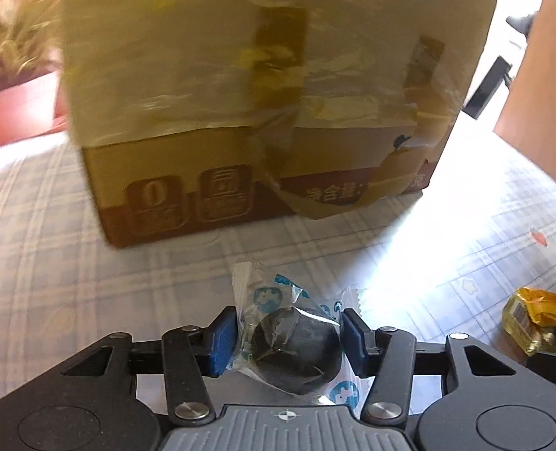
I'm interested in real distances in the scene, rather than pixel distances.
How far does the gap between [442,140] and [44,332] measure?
1.117ft

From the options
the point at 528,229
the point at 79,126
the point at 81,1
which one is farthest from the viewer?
the point at 528,229

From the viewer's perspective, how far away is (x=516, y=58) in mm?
693

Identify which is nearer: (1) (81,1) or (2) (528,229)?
(1) (81,1)

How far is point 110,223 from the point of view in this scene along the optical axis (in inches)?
7.27

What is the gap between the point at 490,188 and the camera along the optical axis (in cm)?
34.1

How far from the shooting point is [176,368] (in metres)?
0.075

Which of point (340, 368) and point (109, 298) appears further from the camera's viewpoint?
point (109, 298)

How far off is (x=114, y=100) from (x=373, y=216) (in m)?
0.214

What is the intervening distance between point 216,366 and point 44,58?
18.16 inches

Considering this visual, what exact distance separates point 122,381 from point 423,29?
0.782 feet

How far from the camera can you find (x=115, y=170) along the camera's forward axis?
163 mm

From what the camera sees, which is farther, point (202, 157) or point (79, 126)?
point (202, 157)

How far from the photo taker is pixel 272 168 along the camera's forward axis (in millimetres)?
204

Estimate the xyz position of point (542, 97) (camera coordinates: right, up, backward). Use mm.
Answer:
(502, 252, -430)

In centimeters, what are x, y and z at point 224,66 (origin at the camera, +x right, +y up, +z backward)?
(-2.7, 8.0, -14.7)

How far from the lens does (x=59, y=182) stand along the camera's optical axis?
0.819 ft

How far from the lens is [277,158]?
199mm

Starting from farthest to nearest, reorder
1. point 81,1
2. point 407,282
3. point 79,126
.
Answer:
1. point 407,282
2. point 79,126
3. point 81,1

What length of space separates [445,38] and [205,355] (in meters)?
0.240

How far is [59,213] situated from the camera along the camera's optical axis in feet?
0.728

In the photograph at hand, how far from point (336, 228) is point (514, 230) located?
213 mm

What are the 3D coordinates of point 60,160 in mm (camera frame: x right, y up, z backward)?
(-224, 68, -276)
